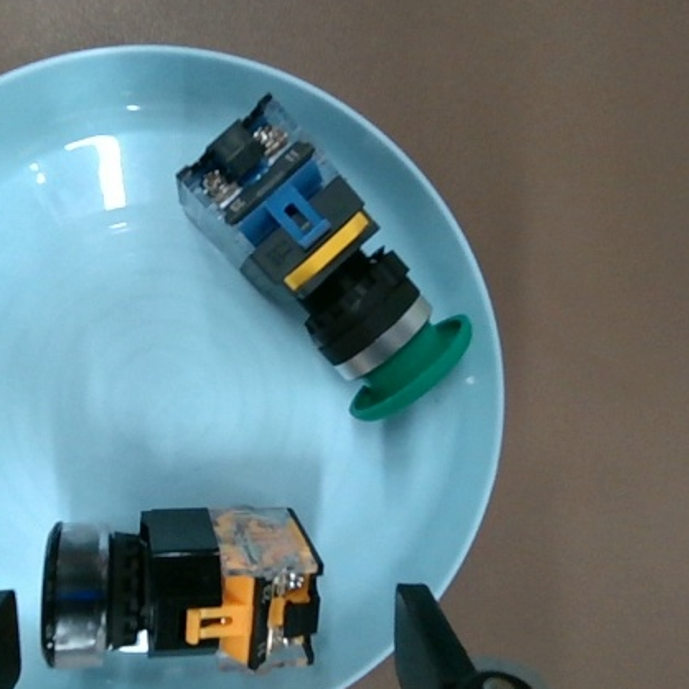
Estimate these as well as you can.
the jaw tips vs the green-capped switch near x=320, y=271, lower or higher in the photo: Lower.
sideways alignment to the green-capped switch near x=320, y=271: Right: 2.6cm.
